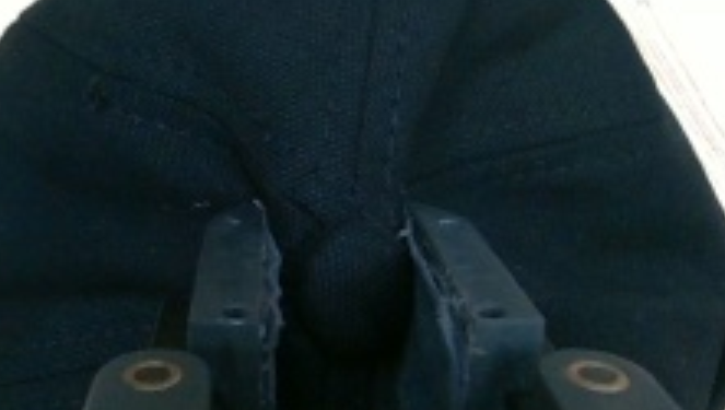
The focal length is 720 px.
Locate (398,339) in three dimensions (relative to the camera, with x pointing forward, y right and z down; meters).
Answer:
(0.100, 0.005, 0.019)

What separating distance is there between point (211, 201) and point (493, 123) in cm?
5.0

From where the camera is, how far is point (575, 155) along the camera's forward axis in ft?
0.410

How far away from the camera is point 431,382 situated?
87 millimetres

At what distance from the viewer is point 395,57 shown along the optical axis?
0.112m

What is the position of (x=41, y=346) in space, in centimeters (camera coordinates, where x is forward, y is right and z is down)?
(10.8, -5.1, 2.2)

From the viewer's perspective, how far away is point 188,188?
112 mm

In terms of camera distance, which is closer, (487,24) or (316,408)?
(316,408)

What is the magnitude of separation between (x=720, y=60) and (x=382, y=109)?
15.0cm

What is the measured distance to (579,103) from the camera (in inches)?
5.08

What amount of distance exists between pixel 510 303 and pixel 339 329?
0.088 ft

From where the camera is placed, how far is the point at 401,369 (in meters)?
0.100

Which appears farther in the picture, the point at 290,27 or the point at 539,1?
the point at 539,1

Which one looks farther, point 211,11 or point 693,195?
point 693,195

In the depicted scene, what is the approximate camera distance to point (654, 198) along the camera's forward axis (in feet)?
0.422

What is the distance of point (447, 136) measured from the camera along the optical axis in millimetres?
122

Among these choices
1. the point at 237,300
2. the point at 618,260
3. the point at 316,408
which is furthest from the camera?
the point at 618,260

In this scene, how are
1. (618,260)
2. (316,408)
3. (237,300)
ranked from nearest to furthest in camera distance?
1. (237,300)
2. (316,408)
3. (618,260)

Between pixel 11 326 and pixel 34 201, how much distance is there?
0.070ft

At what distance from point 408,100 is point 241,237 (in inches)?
1.39

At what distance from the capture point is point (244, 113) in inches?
4.29

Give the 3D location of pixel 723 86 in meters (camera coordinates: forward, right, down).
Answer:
(0.218, 0.102, -0.034)

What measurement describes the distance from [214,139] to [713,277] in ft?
0.296
